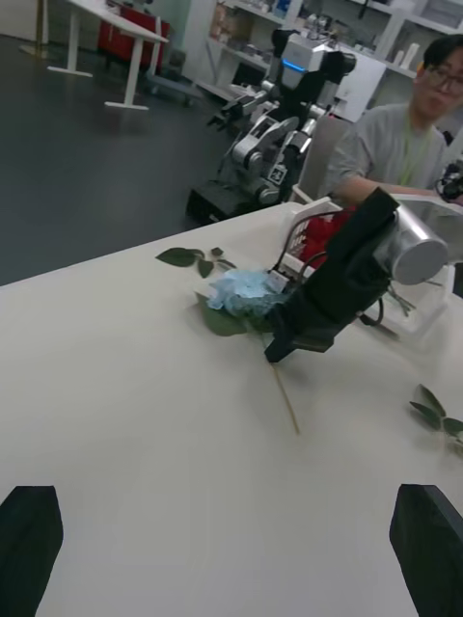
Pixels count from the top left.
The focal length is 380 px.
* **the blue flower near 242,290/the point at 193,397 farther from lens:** the blue flower near 242,290
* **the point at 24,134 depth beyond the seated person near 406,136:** 1612 mm
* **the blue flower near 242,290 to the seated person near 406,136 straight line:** 985 mm
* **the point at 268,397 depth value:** 533 mm
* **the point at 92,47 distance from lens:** 5503 mm
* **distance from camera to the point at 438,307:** 727 mm
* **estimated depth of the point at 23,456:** 362 mm
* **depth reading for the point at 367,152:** 1244 mm
